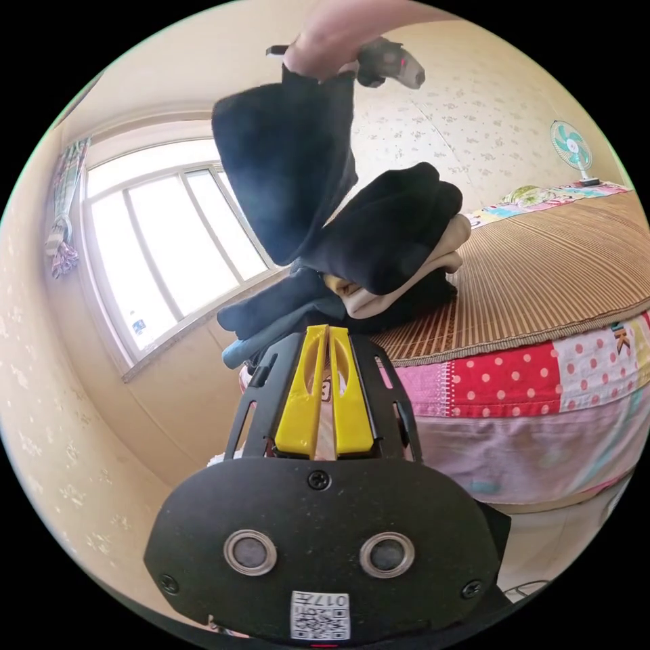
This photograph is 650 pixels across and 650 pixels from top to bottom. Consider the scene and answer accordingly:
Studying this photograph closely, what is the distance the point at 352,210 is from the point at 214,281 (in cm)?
128.5

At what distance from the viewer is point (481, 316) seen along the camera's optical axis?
8.60 inches

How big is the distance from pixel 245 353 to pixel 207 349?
0.796 m

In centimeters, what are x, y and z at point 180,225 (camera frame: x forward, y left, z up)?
(101.4, 108.3, 77.5)

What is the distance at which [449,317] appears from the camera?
0.924 feet

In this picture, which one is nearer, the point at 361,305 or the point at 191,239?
the point at 361,305

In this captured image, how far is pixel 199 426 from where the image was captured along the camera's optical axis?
842 millimetres

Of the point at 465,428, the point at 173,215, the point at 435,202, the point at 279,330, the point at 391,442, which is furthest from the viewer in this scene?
the point at 173,215

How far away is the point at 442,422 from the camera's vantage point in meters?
0.184

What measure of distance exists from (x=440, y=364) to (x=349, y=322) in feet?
0.707

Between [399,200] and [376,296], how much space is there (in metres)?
0.160

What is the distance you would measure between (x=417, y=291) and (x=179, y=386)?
3.786ft

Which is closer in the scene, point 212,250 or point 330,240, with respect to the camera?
point 330,240

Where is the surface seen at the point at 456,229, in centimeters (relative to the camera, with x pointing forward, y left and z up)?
(26.4, -22.6, 18.0)

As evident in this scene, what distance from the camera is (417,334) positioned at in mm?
308

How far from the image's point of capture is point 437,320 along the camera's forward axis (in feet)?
0.994

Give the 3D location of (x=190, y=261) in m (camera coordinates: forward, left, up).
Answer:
(1.073, 0.960, 0.488)

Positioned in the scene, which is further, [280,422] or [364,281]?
[364,281]

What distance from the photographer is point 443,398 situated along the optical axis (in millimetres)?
184

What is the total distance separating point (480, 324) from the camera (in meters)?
0.208

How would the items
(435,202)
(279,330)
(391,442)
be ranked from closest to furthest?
(391,442), (435,202), (279,330)

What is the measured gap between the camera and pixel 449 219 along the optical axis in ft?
0.810

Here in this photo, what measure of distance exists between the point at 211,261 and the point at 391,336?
4.553ft
